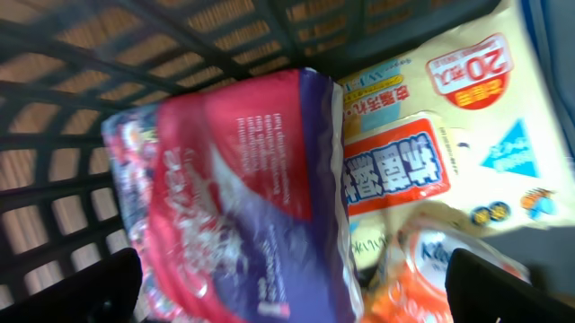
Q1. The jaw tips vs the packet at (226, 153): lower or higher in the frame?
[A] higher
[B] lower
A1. [B] lower

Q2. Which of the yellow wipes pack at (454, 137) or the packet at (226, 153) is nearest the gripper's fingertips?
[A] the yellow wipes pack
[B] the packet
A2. [B] the packet

